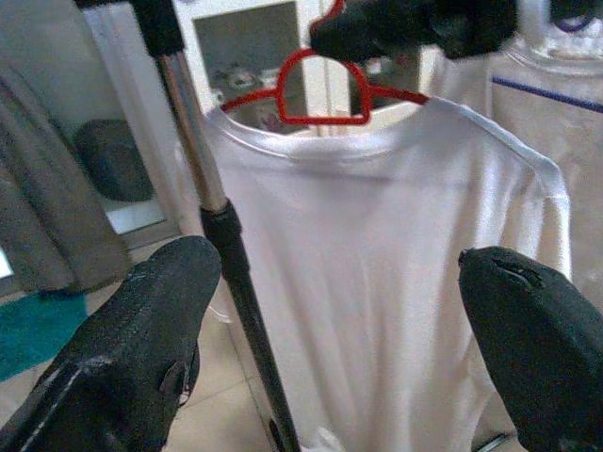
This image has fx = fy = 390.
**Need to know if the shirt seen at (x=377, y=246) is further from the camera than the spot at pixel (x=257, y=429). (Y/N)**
N

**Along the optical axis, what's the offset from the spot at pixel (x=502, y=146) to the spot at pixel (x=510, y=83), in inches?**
6.4 inches

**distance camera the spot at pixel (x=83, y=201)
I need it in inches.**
43.6 inches

